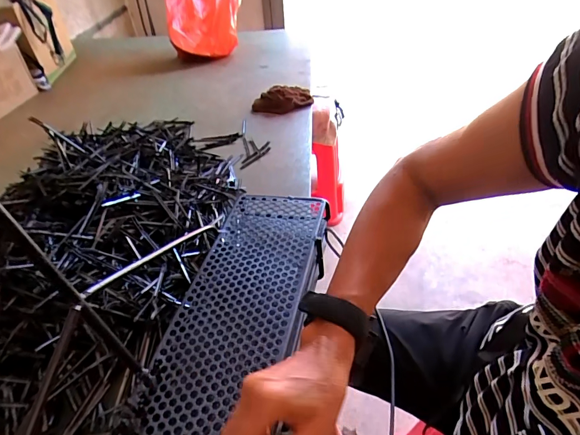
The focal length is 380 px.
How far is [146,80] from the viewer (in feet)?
3.284

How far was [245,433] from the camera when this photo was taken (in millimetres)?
262

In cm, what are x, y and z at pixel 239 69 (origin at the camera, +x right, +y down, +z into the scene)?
(-15.2, -45.1, 113.9)

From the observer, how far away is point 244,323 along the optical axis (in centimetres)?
43.0

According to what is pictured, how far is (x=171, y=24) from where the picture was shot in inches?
44.00

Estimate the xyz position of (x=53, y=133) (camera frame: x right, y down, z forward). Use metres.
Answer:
(-0.377, -0.134, 0.598)

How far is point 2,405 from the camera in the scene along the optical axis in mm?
428

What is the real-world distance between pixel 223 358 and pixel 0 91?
1.017m

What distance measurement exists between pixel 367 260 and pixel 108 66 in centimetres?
129.1

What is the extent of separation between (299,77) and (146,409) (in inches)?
36.46

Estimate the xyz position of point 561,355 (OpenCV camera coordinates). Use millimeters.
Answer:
(184, 94, 254)

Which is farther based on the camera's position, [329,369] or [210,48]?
[210,48]

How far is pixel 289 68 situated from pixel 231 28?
0.769 feet

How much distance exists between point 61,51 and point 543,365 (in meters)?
1.413

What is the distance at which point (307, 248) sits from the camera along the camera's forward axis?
0.505m

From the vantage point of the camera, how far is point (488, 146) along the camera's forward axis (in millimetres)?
307

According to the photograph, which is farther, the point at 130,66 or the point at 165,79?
the point at 130,66

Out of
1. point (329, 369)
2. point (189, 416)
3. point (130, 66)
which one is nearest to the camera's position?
point (329, 369)

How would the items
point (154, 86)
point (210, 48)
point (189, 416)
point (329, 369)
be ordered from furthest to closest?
point (210, 48) > point (154, 86) > point (189, 416) > point (329, 369)

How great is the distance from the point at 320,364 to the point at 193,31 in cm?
110.6

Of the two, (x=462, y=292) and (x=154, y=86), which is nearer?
(x=154, y=86)

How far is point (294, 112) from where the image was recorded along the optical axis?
93.1 centimetres

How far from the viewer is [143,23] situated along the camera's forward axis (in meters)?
1.584
